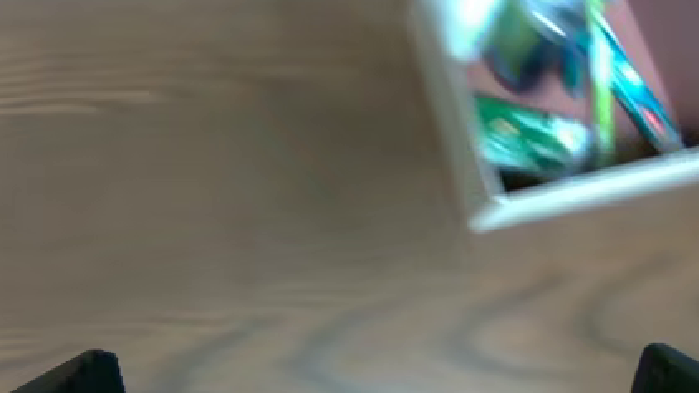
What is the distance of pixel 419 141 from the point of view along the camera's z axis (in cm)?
42.3

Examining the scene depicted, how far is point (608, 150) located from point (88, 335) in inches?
16.16

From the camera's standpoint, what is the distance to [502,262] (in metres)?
0.398

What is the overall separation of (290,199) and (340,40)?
0.464 ft

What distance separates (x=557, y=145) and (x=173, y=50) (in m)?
0.316

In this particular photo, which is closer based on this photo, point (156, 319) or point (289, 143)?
point (156, 319)

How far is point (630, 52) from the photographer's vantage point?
1.427 ft

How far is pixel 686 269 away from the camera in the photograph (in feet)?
1.288

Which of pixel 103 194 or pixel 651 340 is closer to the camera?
pixel 651 340

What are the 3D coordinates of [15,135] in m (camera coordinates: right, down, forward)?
(-0.267, -0.049, 0.435)

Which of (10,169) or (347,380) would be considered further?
(10,169)

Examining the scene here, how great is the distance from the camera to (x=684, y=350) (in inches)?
14.90

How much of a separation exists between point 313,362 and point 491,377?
4.95 inches

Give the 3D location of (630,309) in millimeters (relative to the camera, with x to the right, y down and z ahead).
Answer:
(205, 82, 387)

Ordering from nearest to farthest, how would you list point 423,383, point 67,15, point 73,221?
point 423,383 < point 73,221 < point 67,15

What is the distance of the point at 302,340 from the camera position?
38.9 centimetres

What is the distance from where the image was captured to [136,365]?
388 millimetres

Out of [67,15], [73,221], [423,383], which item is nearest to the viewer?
[423,383]

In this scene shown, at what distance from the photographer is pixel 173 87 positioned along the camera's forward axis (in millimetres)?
441

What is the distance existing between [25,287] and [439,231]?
0.311 m

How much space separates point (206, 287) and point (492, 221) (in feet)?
0.708

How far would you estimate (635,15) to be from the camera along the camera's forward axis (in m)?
0.436

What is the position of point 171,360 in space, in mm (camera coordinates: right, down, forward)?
(-127, 117, 388)
